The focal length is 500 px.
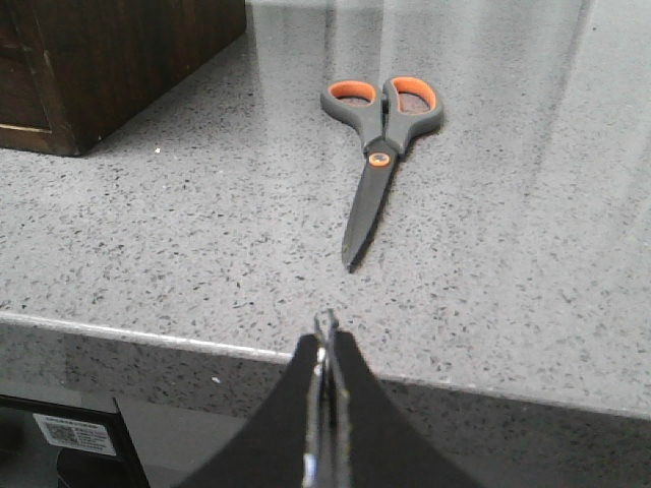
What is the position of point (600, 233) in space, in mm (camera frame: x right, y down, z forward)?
(124, 0, 230)

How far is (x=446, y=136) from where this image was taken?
11.99 inches

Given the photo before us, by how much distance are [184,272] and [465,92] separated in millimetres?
253

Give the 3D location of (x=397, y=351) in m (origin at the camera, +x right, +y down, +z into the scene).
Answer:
(0.023, 0.041, 0.173)

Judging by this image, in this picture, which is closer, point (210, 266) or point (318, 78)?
point (210, 266)

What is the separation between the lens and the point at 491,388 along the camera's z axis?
0.162 m

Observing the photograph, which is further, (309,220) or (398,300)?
(309,220)

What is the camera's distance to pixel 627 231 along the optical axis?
0.231m

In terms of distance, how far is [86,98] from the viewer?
0.272 metres

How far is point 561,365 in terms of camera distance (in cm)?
17.0

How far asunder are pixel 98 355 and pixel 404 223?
0.139 m

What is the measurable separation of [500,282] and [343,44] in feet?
1.035

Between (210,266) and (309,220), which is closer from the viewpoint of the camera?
(210,266)

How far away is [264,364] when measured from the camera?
0.173 metres

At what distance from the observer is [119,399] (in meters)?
0.210

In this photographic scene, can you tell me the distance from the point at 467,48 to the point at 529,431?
0.364 m

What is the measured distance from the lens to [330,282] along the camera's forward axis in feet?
0.658
